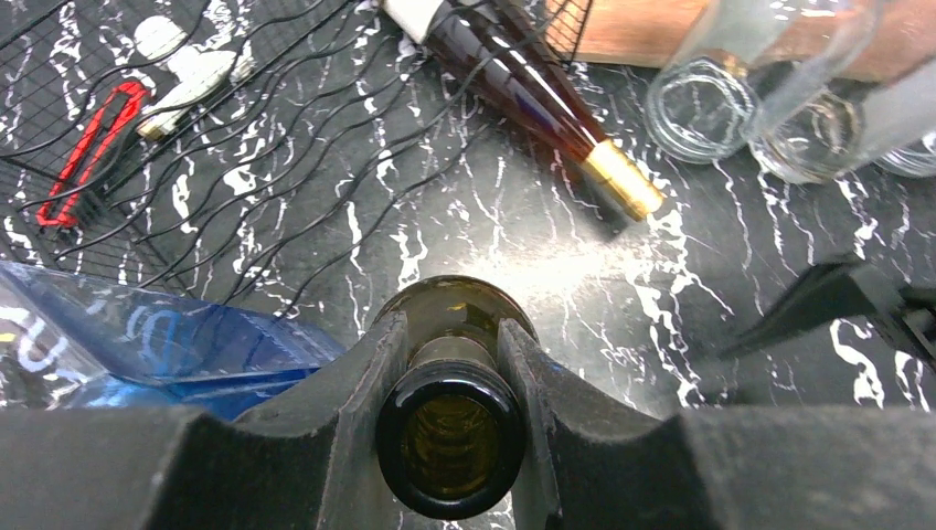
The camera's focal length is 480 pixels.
Prompt: If this photo were rotated 180 degrees, would the gold cap at x=615, y=173 end up right of centre?
Response: no

Prompt: To get the blue bottle at x=108, y=345 centred in the shot as soon as possible, should the camera turn left or right?
Response: left

Prompt: When the blue bottle at x=108, y=345 is dragged toward the photo's centre, which side of it leads, right or left?
Response: right

Prompt: If a flash went off at the camera, which object would its light reach first, the blue bottle at x=108, y=345 or the amber bottle at x=472, y=32?
Response: the blue bottle

Prompt: With pixel rows counted downward from the top edge, which has the smaller row number, the blue bottle at x=108, y=345 or the amber bottle at x=472, y=32?
Response: the amber bottle

Prompt: Does the gold cap at x=615, y=173 fail to be nearer the lens than the blue bottle at x=108, y=345?
Response: yes

